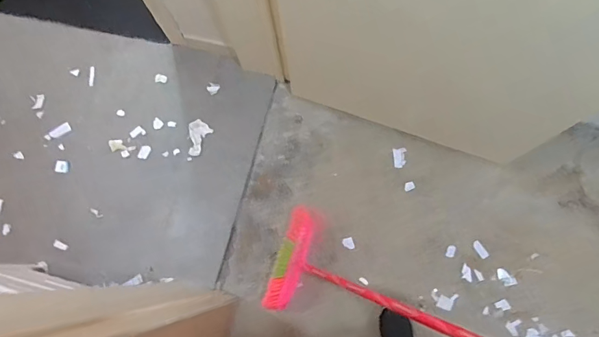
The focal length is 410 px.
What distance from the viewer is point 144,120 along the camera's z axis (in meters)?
1.540

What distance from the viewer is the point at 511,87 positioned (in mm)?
1263

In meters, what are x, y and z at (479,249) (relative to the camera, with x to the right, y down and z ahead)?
(0.608, 0.272, 1.401)

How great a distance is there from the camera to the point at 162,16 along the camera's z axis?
4.652 feet

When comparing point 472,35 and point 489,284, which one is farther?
point 489,284

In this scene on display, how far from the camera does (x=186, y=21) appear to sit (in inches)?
56.11

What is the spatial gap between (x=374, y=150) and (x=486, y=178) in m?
0.389

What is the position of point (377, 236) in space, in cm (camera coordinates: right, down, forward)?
(26.5, 23.3, 141.5)

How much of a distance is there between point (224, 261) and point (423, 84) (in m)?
0.899

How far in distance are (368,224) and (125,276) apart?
0.870m

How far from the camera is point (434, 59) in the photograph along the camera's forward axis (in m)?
1.333

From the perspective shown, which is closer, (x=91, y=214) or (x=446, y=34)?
(x=446, y=34)

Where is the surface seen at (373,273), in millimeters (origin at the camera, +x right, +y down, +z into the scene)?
(248, 351, 1392)

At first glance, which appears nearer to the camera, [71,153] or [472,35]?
[472,35]

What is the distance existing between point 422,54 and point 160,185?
1003 millimetres

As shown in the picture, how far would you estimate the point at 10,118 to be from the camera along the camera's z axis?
1604 mm

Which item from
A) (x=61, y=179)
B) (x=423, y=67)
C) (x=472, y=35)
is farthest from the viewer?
(x=61, y=179)

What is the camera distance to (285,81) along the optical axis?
154.8cm

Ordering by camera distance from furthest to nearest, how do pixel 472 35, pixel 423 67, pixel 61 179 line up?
1. pixel 61 179
2. pixel 423 67
3. pixel 472 35

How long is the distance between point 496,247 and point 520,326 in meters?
0.254

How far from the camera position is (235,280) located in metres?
1.398

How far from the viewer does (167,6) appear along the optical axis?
4.471ft

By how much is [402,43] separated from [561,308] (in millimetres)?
1012
